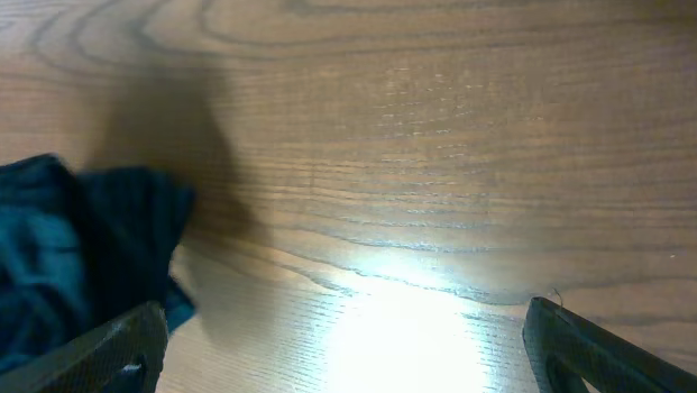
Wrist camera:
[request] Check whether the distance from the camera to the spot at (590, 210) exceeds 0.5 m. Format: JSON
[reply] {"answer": false}
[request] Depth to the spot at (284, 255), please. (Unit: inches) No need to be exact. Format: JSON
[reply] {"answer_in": 13}
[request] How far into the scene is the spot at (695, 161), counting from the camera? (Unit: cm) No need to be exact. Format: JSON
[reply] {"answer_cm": 21}
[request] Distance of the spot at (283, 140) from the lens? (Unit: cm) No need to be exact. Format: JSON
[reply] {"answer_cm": 32}
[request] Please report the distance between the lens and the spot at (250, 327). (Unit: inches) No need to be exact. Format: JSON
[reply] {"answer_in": 14}
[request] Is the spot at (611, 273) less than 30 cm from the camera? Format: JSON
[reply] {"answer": true}
